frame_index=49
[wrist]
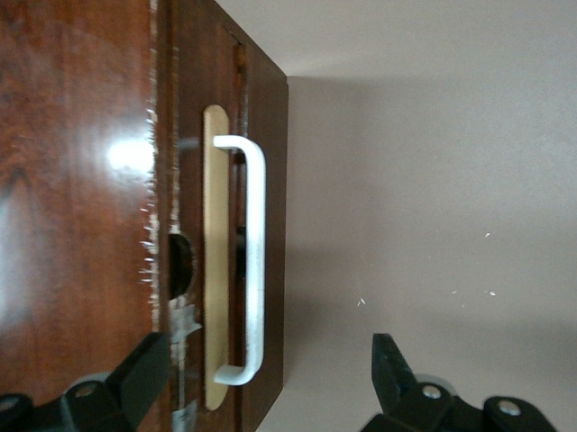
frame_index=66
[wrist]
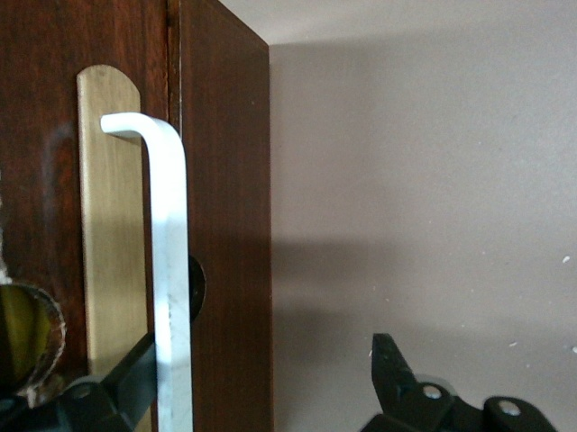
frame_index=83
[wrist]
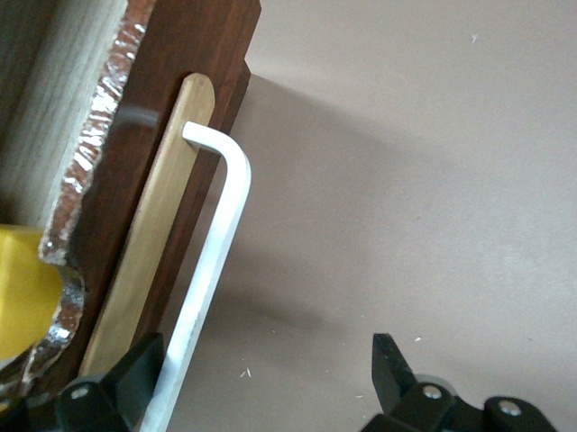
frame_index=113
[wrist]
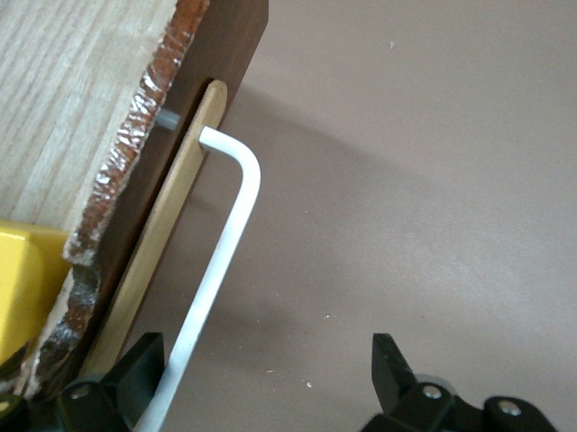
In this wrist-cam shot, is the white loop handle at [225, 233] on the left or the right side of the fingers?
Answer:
Left
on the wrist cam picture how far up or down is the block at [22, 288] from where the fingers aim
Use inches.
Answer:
1.7 inches up
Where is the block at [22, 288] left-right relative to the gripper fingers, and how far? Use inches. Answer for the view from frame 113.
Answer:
3.2 inches to the left
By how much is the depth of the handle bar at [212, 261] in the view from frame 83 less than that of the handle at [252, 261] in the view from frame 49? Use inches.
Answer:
3.5 inches
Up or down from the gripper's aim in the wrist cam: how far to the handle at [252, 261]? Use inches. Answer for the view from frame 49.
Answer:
1.2 inches up
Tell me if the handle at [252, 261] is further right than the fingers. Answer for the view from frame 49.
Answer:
No
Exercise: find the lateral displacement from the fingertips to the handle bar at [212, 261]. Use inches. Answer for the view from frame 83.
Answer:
0.8 inches to the left
